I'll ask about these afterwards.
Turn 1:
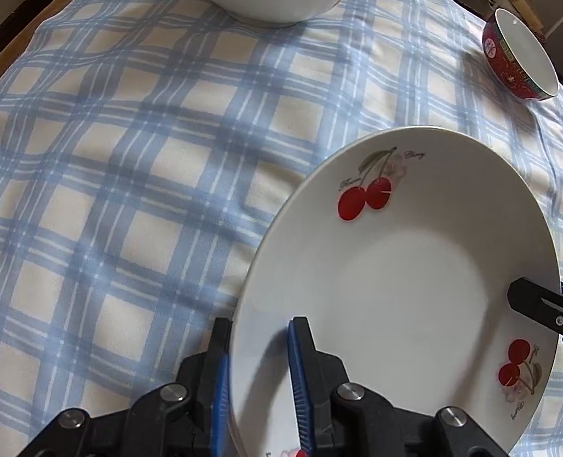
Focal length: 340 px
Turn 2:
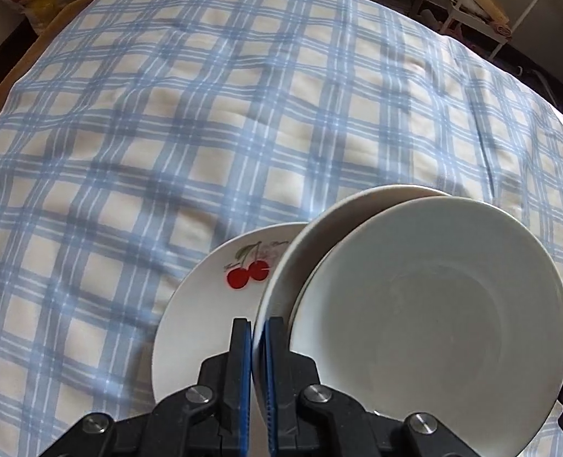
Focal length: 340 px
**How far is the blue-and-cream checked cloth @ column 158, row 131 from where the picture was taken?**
0.253 metres.

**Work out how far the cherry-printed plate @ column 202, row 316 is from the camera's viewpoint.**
0.198 metres.

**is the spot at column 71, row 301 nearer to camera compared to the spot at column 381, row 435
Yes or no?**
No.

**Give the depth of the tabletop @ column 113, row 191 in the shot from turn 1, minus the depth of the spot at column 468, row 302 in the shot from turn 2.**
0.048 metres.

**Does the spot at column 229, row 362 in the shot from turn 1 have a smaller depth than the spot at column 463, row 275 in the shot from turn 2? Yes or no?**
Yes.

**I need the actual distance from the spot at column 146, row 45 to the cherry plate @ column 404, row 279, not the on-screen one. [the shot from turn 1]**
0.233 metres.

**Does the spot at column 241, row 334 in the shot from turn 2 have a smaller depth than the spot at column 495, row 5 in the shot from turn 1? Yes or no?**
Yes.

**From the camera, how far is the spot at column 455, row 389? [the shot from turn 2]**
0.124 metres.

